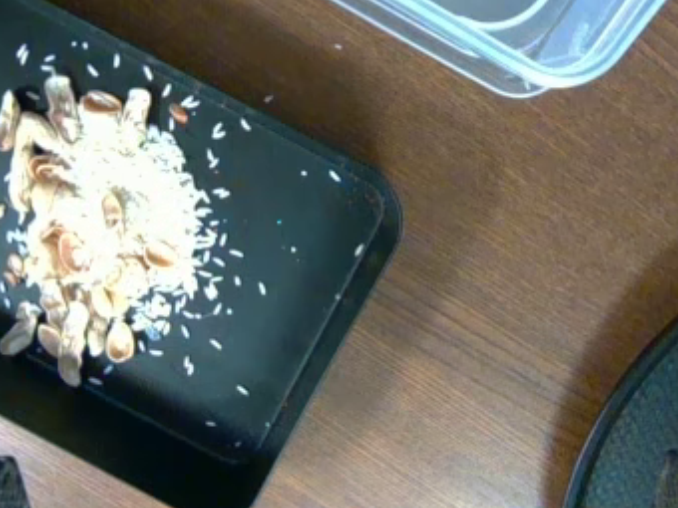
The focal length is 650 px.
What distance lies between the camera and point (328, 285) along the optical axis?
1.040 feet

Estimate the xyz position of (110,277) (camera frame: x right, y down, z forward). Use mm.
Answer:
(-112, 12, 321)

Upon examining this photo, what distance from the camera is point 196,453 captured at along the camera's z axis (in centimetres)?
34.2

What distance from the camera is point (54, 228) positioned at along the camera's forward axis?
1.036ft

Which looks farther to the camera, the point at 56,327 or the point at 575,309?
the point at 56,327

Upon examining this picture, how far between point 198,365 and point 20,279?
101 millimetres

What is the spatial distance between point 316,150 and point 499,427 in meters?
0.165

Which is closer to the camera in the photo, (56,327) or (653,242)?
(653,242)

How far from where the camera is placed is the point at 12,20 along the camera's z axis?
1.010 feet

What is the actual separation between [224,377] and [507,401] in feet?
0.471

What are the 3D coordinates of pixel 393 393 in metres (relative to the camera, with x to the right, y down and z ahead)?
(0.028, 0.071, 0.326)

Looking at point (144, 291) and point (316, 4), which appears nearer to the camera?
point (316, 4)

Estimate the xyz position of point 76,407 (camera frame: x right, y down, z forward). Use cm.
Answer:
(-13.5, 7.9, 33.4)

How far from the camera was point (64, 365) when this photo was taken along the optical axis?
33.7 centimetres

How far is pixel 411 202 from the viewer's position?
0.308 meters

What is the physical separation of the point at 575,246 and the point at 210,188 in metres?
0.175

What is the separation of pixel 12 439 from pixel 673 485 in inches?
14.13

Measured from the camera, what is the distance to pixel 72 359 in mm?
336

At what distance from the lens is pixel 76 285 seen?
0.326 metres

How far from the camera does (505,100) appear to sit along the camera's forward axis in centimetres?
29.4

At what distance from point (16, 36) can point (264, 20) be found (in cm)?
11.9
